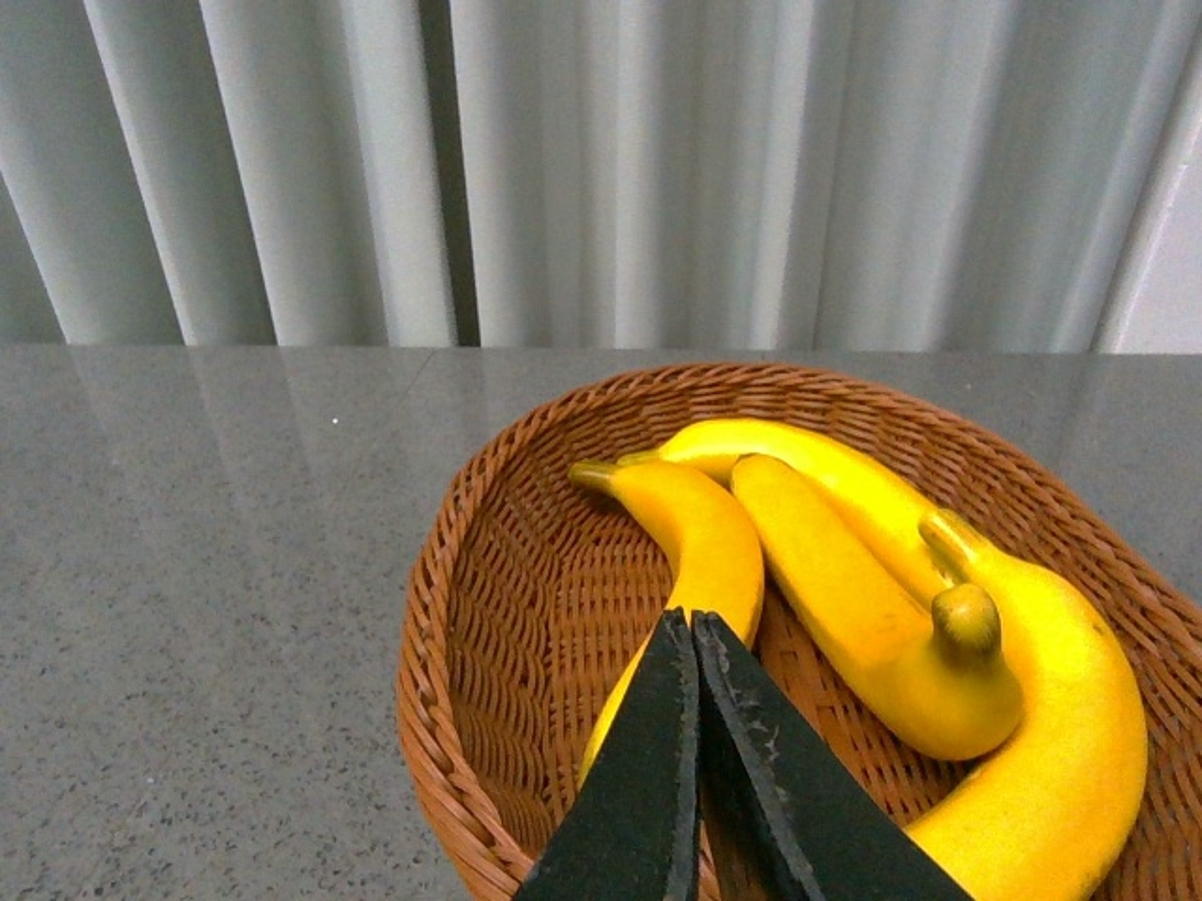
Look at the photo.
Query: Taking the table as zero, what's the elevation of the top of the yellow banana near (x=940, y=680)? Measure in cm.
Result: 10.1
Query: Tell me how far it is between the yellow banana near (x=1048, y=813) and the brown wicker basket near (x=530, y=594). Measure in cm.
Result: 19.5
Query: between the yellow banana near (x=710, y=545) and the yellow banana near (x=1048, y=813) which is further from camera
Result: yellow banana near (x=710, y=545)
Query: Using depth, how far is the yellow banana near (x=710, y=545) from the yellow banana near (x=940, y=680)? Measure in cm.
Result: 11.0
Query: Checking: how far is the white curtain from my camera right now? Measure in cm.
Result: 58.2
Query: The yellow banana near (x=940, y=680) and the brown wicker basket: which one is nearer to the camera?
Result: yellow banana
